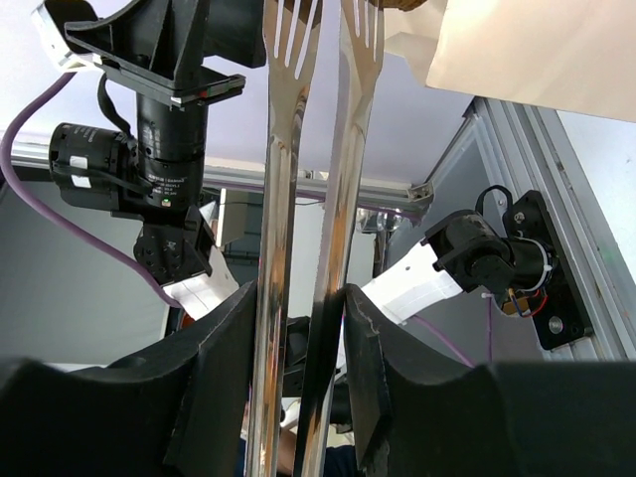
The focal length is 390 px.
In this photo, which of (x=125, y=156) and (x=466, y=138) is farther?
(x=466, y=138)

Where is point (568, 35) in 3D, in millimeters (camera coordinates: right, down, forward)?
(103, -86, 158)

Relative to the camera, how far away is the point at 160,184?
34.1cm

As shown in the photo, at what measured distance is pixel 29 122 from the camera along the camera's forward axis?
67.3 centimetres

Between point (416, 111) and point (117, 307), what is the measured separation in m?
2.51

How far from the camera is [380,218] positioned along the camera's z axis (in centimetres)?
99.8

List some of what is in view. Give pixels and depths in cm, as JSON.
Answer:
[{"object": "bag", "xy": [537, 51], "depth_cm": 16.1}]

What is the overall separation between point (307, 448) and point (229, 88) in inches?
10.52

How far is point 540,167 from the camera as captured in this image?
51.5cm

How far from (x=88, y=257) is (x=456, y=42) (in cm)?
300.2

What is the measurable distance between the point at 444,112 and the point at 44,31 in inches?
22.92

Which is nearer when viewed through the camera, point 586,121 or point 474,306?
point 586,121

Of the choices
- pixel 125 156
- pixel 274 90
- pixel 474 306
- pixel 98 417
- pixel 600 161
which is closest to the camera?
pixel 98 417

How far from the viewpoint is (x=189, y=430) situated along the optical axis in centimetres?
6.6

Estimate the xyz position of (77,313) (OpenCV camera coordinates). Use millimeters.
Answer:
(-1575, 451, 2514)

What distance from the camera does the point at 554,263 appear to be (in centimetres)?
46.5

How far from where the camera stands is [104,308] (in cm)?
255.4

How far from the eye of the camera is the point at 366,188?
2.674 feet
